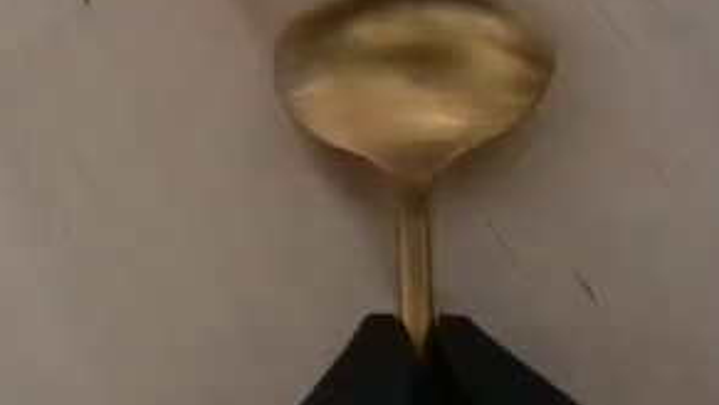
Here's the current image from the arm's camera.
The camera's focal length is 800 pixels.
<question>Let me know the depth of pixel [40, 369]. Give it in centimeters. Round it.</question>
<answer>Depth: 11cm.</answer>
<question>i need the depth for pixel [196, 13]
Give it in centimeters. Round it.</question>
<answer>12cm.</answer>
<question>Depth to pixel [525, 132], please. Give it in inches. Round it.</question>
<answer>It's 4in away.</answer>
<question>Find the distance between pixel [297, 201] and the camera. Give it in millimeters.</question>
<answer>Somewhere near 109mm.</answer>
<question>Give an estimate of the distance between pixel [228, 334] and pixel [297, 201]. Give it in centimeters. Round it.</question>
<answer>roughly 2cm</answer>
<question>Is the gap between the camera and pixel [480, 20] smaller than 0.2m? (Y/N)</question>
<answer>Y</answer>
